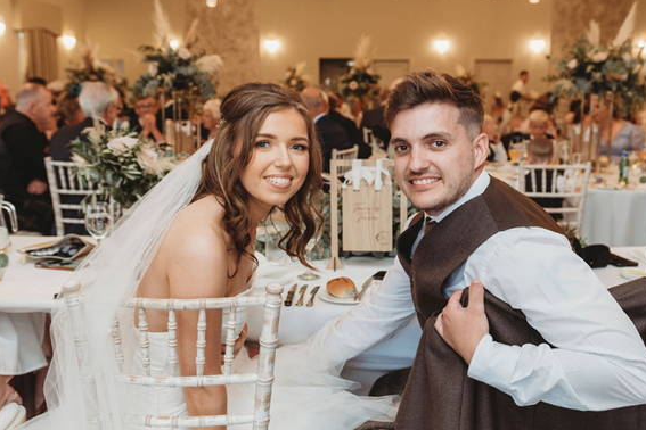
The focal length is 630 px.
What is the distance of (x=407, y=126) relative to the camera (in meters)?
1.42

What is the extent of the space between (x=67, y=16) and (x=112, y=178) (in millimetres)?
10232

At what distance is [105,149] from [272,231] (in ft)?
2.88

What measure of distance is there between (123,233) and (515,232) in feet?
3.13

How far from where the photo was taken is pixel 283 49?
12584 millimetres

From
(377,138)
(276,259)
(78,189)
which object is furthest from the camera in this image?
(377,138)

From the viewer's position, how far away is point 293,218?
1.95 metres

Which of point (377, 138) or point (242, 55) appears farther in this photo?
point (242, 55)

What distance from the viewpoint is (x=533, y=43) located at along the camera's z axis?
1217 centimetres

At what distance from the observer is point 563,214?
4541mm

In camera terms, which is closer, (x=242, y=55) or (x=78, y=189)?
(x=78, y=189)

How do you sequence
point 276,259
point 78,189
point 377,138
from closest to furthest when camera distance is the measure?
1. point 276,259
2. point 78,189
3. point 377,138

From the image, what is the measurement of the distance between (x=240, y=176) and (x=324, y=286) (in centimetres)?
66

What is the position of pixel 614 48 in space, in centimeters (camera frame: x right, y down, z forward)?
(234, -134, 504)

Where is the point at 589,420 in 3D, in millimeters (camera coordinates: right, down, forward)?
(533, 411, 1269)

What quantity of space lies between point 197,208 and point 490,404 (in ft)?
2.67

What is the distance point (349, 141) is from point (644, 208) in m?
2.82

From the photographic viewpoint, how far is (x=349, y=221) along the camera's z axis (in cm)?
223

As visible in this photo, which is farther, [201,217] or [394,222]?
[394,222]

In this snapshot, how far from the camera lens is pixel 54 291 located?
2096 millimetres

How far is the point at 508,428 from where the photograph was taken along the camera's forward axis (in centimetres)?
127

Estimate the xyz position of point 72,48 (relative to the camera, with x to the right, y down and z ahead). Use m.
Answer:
(-4.75, -3.16, 11.88)

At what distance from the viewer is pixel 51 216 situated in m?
4.50
